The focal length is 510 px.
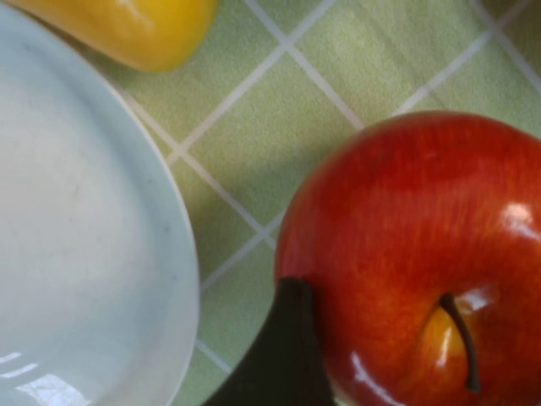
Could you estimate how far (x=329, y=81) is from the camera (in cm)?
15.9

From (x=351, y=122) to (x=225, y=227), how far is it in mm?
55

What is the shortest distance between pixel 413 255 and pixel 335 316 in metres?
0.020

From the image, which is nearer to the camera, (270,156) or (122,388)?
(270,156)

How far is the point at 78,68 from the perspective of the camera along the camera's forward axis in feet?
0.483

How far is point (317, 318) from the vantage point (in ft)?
0.348

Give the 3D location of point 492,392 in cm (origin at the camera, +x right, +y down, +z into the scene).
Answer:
(4.6, 3.7, 10.6)

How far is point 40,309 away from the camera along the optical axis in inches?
7.32

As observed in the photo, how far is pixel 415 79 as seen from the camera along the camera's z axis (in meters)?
0.158

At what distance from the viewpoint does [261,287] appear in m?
0.183

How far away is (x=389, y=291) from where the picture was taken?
0.099 m

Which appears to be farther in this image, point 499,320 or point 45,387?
point 45,387

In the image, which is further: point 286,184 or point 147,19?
point 286,184

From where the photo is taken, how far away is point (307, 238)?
0.108 m

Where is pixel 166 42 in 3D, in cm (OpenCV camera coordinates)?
(-2.4, -4.1, 12.3)

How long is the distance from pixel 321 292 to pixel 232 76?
0.084 m

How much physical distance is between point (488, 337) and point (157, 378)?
11.8cm
